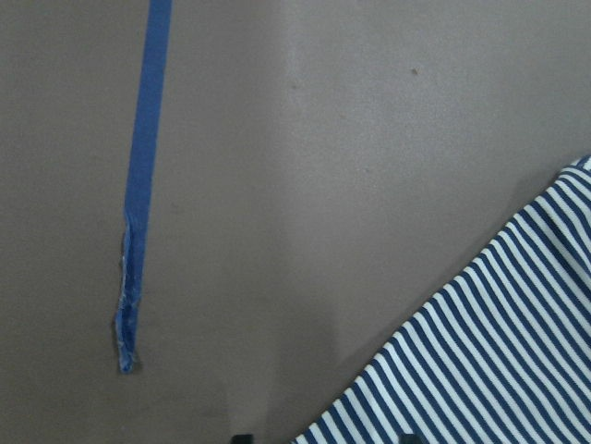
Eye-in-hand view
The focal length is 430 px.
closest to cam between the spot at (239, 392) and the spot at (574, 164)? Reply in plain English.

Of the spot at (574, 164) and the spot at (239, 392), the one nearer the lens is the spot at (239, 392).

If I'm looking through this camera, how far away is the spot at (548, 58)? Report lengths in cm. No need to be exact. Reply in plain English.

The estimated depth of the spot at (548, 58) from the camera is 22 cm.

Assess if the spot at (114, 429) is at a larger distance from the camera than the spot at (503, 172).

No

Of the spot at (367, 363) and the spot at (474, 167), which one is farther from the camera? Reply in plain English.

Comparing the spot at (367, 363) and the spot at (474, 167), the more distant object is the spot at (474, 167).

